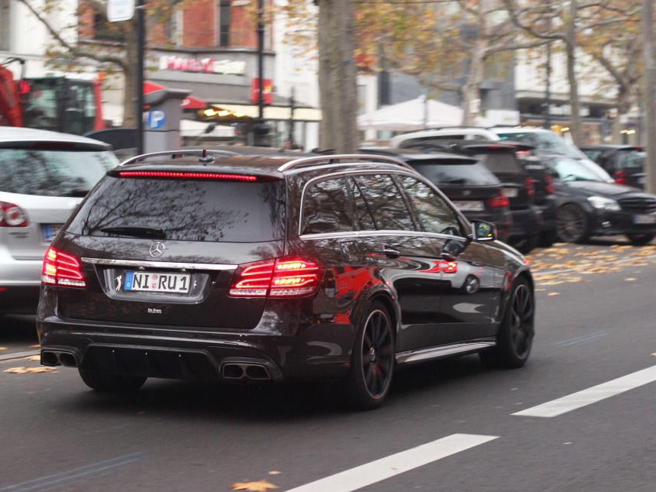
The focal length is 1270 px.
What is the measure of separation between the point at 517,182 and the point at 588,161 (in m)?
5.13

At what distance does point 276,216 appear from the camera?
661 centimetres

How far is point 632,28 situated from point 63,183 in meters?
43.1

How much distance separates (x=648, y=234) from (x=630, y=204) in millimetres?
714

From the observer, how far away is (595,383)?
8.18m

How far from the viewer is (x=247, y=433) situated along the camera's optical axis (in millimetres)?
6522

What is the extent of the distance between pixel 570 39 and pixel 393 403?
32.0m

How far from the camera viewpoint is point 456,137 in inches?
927

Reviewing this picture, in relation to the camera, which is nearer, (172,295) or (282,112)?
(172,295)

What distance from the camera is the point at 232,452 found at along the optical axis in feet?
19.9

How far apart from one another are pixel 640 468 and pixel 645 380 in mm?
2531

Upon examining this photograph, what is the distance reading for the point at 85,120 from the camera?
109 feet

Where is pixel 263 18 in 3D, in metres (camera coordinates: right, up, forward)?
(-1.71, 5.99, 33.30)

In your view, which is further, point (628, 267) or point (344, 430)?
point (628, 267)

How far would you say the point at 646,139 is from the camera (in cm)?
2695

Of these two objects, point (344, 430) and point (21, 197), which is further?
point (21, 197)

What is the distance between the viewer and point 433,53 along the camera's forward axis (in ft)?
154

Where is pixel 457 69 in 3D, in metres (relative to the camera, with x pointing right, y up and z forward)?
(5.05, 6.93, 49.78)

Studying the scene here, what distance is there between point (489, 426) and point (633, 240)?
16015 mm

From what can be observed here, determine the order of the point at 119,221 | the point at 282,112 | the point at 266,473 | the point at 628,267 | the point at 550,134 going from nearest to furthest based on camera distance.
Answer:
the point at 266,473 → the point at 119,221 → the point at 628,267 → the point at 550,134 → the point at 282,112

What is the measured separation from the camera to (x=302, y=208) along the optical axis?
6.73m

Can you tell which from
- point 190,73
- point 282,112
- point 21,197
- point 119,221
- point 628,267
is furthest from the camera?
point 190,73

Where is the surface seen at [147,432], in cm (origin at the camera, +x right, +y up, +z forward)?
(-92, -96, 650)
